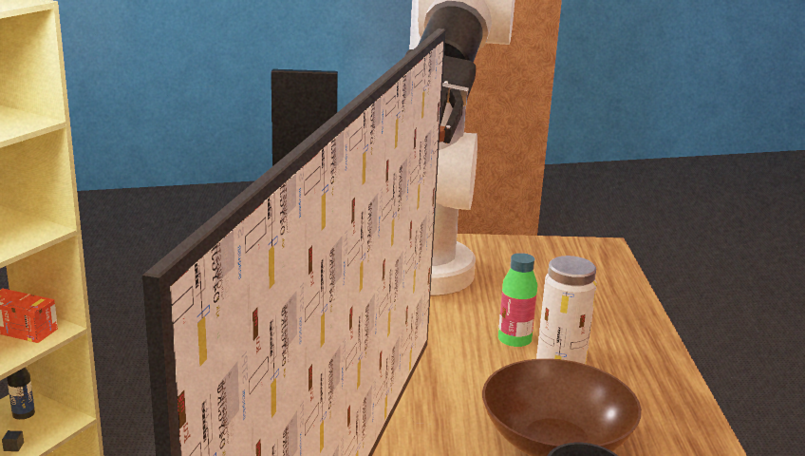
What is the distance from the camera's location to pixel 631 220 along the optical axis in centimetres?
409.0

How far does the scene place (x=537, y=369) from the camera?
3.672 feet

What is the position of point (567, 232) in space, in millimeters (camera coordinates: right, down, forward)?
(672, 17, 3951)

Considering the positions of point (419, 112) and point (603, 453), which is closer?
point (419, 112)

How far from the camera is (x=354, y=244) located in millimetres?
699

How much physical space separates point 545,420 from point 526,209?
271.0cm

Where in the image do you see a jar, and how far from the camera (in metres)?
(567,309), 1.128 metres

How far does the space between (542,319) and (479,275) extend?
11.13 inches

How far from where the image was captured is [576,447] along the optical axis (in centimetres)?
92.5

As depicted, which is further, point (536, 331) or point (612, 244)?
point (612, 244)

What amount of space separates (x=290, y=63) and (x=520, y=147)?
113.5 cm

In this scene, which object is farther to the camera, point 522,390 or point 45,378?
point 45,378

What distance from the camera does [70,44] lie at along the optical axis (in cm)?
390.7

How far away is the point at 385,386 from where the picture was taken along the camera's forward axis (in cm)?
86.2

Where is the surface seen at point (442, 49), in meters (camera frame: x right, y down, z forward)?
(0.037, -0.164, 0.894)

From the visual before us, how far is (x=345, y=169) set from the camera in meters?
0.650

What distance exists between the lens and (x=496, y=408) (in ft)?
3.508

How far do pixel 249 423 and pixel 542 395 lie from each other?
0.628m
